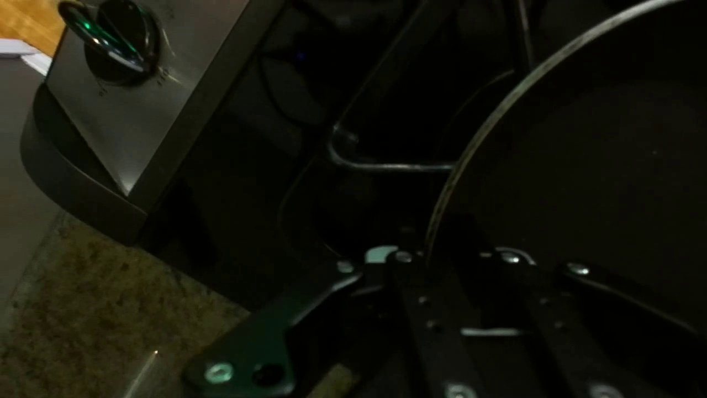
Any idea how far the spot at pixel column 23, row 258 is from the spot at pixel column 185, row 288?
A: 7.2 centimeters
B: 11.1 centimeters
C: 4.7 centimeters
D: 3.1 centimeters
B
What's the range from the camera to the spot at pixel column 135, row 209?
A: 37.3 centimeters
B: 22.7 centimeters
B
How far into the scene is the spot at pixel column 185, row 288, counting from the camera?
A: 44.2 centimeters
B: 25.4 centimeters
B
Roughly how far is the spot at pixel column 146, row 251 from the spot at pixel column 135, row 209 in the actual scene?
A: 2.9 centimeters
B: 5.8 centimeters
A
how far away is the spot at pixel column 621, row 287 from the camera in this shot
A: 11.1 centimeters
B: 26.2 centimeters
C: 40.3 centimeters
D: 17.1 centimeters
A
Estimate the camera's range to the spot at pixel column 623, row 229.
A: 16.7 centimeters
B: 26.8 centimeters
A
